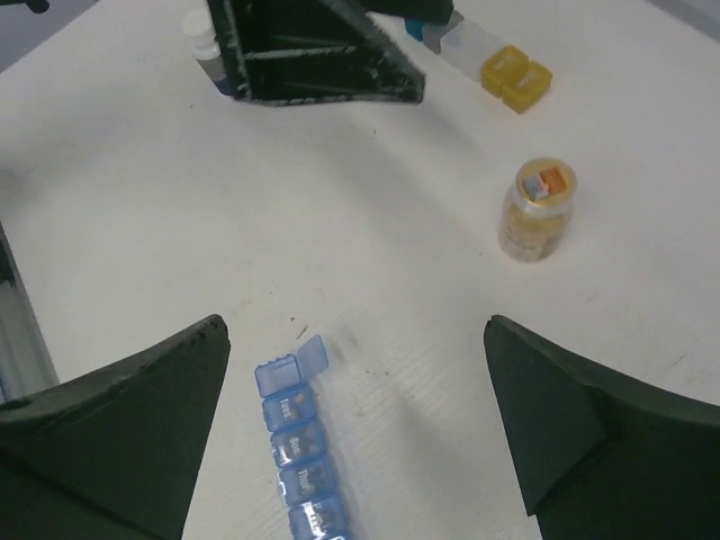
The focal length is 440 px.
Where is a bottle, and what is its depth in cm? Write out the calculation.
Position in the image: (538, 201)
Endpoints: (504, 203), (570, 216)
Size in the image = sqrt((570 - 504)^2 + (216 - 203)^2) = 67 px
Real size ≈ 4.6 cm
Depth = focal length * real size / size in the image = 440 * 4.6 / 67 = 30.2 cm
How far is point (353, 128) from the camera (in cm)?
45.9
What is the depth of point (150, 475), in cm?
9.4
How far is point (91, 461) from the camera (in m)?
0.074
